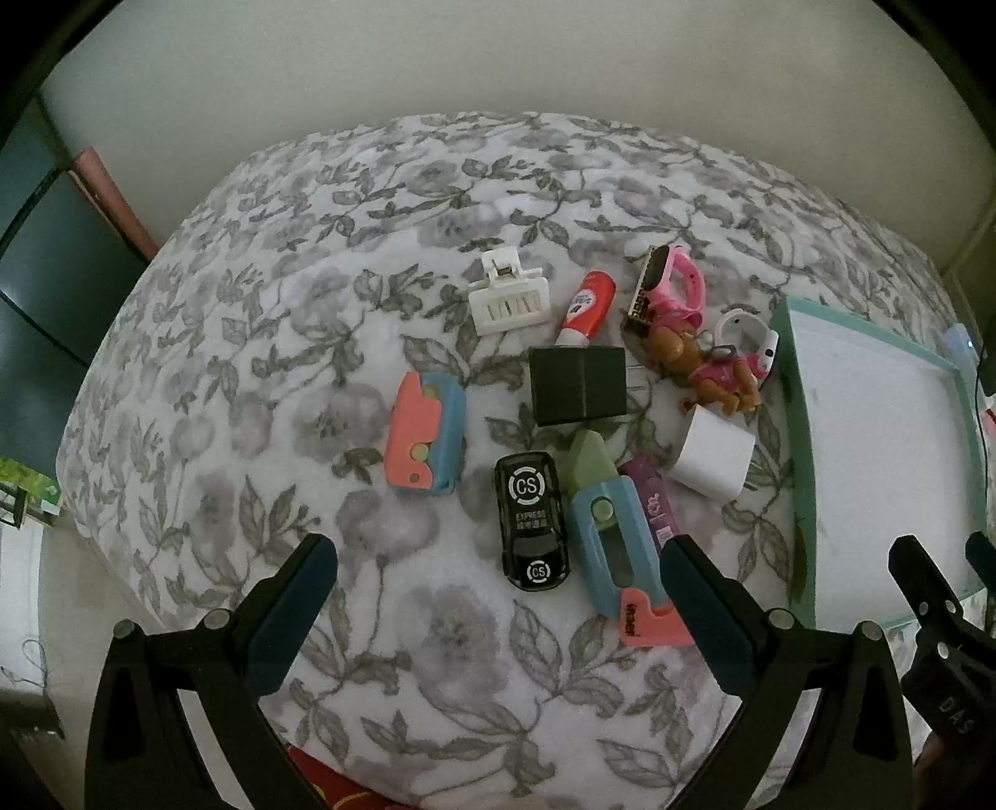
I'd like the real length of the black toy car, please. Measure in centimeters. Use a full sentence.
A ruler laid along the black toy car would read about 7.1 centimeters.
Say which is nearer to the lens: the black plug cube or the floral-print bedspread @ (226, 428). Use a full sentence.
For the black plug cube versus the floral-print bedspread, closer to the camera is the black plug cube.
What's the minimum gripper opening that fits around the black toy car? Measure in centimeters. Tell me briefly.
In reality, the black toy car is 3.1 centimeters wide.
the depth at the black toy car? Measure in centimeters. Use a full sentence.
The black toy car has a depth from the camera of 18.6 centimeters.
